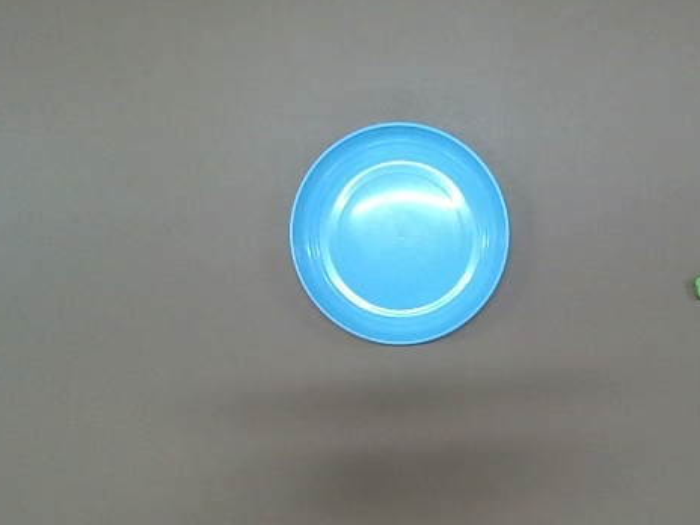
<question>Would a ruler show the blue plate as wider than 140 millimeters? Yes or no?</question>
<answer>yes</answer>
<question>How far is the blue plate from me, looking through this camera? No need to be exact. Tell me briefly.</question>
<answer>I'd estimate 544 millimeters.</answer>
